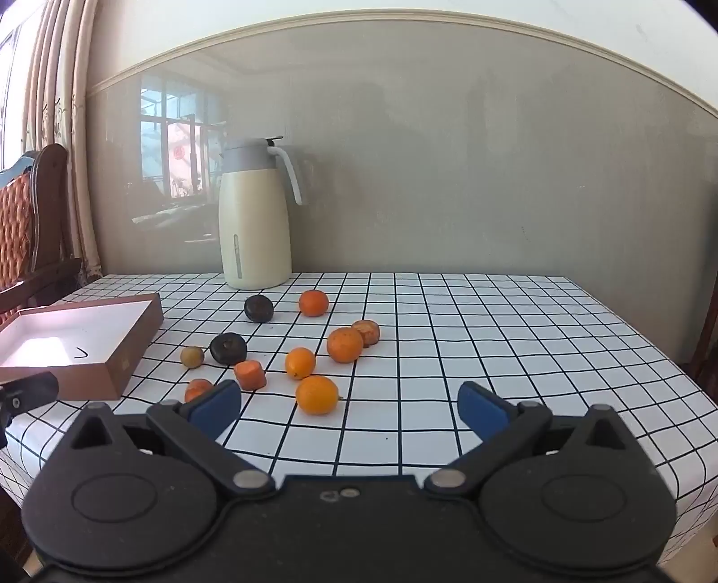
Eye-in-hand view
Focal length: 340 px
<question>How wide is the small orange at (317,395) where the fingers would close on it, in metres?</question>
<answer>~0.037m</answer>
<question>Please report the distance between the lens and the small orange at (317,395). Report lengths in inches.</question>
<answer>~10.8in</answer>
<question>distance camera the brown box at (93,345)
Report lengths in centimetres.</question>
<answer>~38.1cm</answer>
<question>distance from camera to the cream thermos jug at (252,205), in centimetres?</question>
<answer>~53.7cm</answer>
